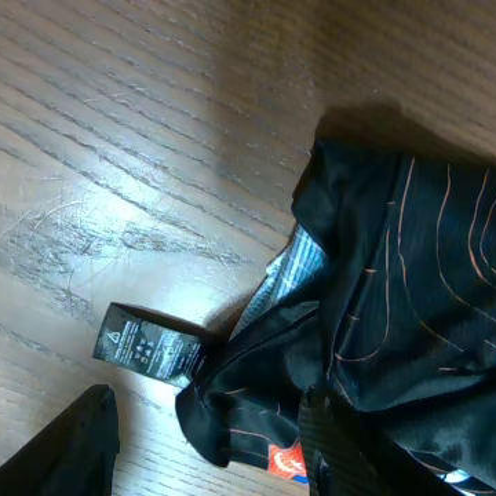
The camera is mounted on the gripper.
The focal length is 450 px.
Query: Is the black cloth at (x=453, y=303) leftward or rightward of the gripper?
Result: right
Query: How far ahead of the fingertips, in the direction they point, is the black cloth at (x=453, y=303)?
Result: 69 mm
